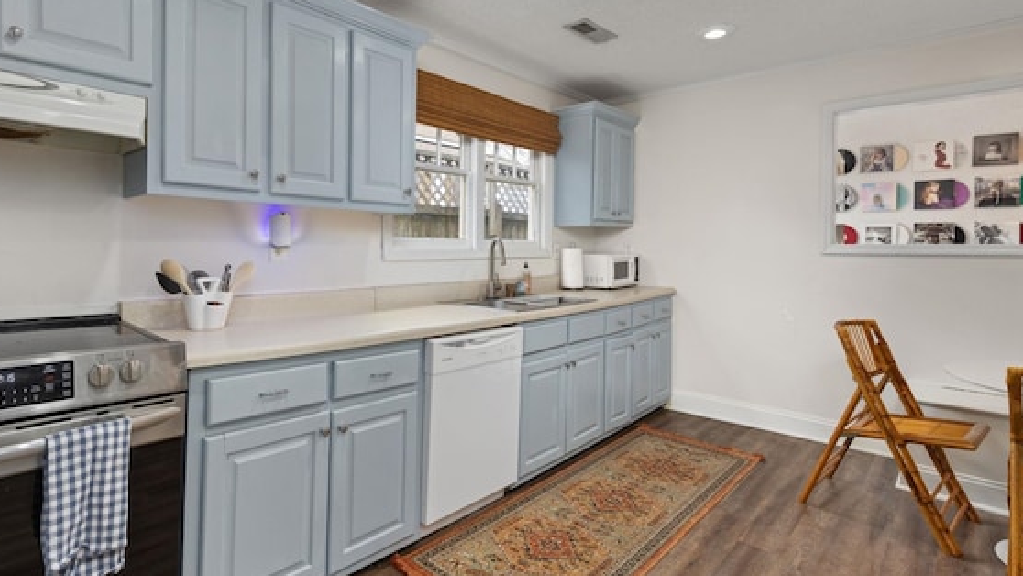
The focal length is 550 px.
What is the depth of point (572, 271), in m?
4.05
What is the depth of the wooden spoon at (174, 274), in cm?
208.4
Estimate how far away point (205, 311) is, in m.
2.10
